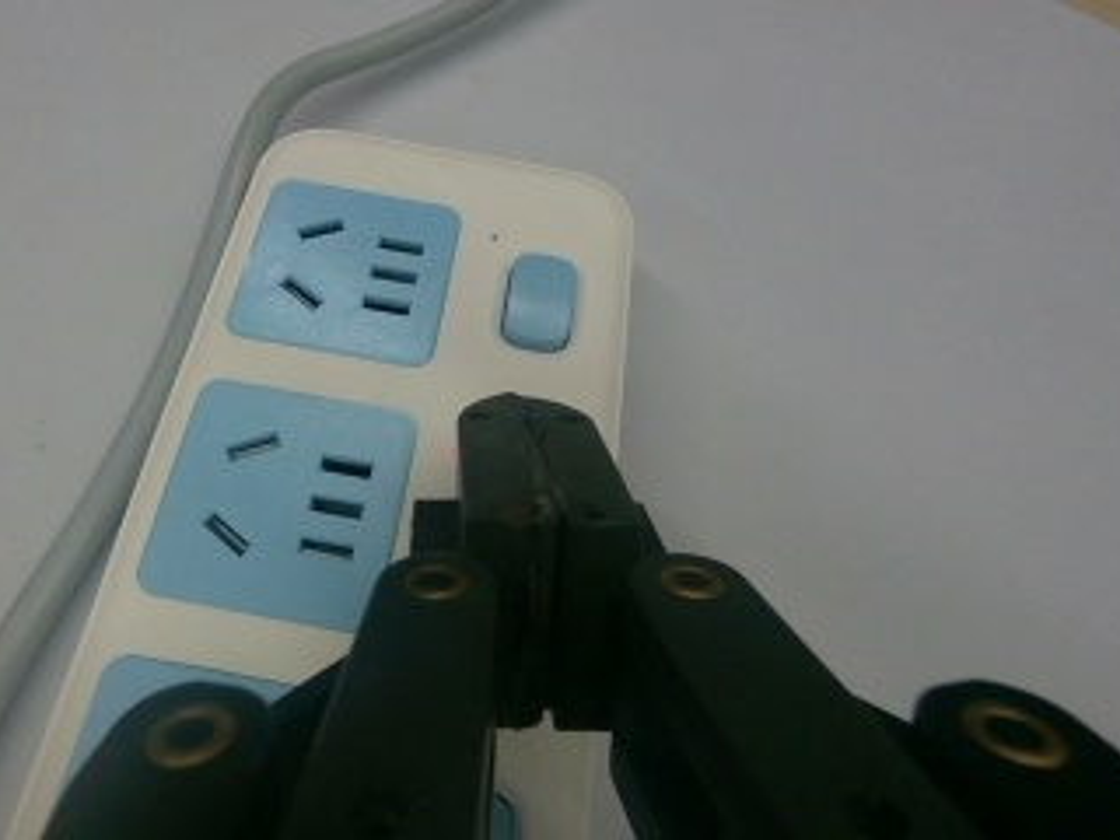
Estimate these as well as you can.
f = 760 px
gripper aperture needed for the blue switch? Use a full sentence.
From the image, the width of the blue switch is estimated at 1.1 centimetres.

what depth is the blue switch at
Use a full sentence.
The range from the camera to the blue switch is 12.8 centimetres.

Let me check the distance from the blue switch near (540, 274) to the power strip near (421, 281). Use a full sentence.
The distance separating the blue switch near (540, 274) and the power strip near (421, 281) is roughly 2.0 centimetres.

